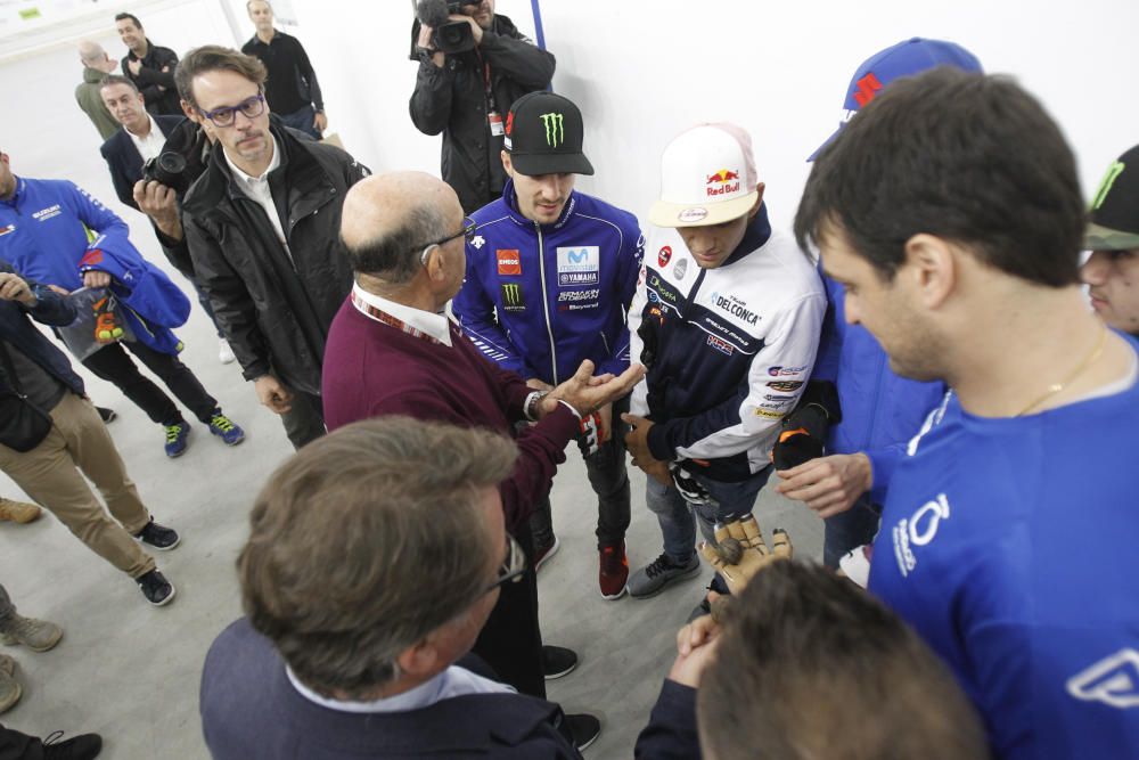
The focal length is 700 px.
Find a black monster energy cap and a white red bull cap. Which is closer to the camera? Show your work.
Black monster energy cap: pixel (546, 136), depth ≈ 144.1 cm
White red bull cap: pixel (706, 177), depth ≈ 114.3 cm
Depths: 114.3 < 144.1
Closer: white red bull cap
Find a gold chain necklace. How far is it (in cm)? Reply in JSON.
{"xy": [1072, 376], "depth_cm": 65.9}
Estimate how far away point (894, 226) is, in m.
0.678
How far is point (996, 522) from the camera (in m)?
0.660
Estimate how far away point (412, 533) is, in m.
0.671
